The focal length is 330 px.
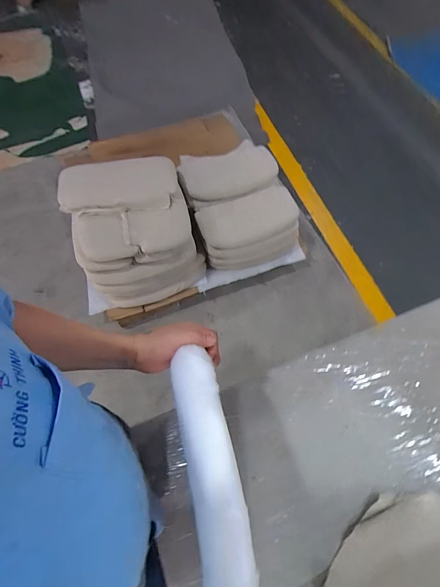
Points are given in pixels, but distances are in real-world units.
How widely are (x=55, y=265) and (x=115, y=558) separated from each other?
155.3 centimetres

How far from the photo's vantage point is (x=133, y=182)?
4.224 feet

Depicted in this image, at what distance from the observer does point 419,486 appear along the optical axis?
62.7cm

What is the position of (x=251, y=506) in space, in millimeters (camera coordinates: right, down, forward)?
(58, 391, 604)

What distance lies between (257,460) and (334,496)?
15.1 cm

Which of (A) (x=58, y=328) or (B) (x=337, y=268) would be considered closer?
(A) (x=58, y=328)

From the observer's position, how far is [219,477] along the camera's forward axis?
1.298 feet

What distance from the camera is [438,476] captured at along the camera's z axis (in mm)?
635

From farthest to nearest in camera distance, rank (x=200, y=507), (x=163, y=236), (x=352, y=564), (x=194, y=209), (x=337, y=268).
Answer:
1. (x=337, y=268)
2. (x=194, y=209)
3. (x=163, y=236)
4. (x=352, y=564)
5. (x=200, y=507)

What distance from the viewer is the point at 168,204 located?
51.19 inches

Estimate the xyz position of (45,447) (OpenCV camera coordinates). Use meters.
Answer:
(-0.132, 0.116, 0.249)

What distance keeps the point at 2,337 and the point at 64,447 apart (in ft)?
0.343

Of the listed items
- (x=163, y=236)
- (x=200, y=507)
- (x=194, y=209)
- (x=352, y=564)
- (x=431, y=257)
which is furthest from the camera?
(x=431, y=257)

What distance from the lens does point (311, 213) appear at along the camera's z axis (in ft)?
6.418

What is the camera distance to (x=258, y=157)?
5.011ft

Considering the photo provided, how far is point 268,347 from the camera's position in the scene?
148.9 cm

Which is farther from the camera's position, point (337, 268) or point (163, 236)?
point (337, 268)

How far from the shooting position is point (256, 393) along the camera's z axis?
69.4 centimetres

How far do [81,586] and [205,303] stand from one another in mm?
1396

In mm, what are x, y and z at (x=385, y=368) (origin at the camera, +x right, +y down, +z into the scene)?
(363, 164, 722)

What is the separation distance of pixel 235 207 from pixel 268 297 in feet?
1.565

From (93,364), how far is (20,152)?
7.007ft

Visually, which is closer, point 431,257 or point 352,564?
point 352,564
